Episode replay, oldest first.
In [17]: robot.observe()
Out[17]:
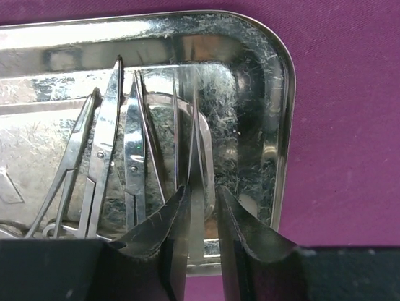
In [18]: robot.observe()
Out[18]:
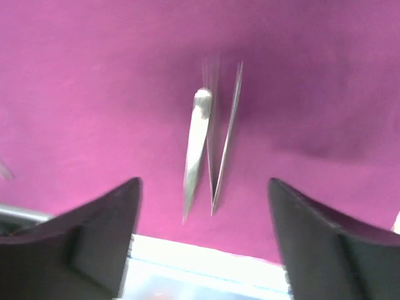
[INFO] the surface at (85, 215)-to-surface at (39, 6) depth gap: 6.1 centimetres
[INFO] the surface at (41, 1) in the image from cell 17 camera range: 10.9 centimetres
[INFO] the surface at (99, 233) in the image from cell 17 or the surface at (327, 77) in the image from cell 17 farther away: the surface at (99, 233) in the image from cell 17
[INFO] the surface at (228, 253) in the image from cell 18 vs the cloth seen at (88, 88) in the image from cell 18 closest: the cloth seen at (88, 88) in the image from cell 18
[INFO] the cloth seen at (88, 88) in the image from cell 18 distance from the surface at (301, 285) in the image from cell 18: 17.1 centimetres
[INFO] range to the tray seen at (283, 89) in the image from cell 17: 12.4 centimetres
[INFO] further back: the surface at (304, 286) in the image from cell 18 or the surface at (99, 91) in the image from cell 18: the surface at (99, 91) in the image from cell 18
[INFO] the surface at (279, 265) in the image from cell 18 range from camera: 25.5 centimetres
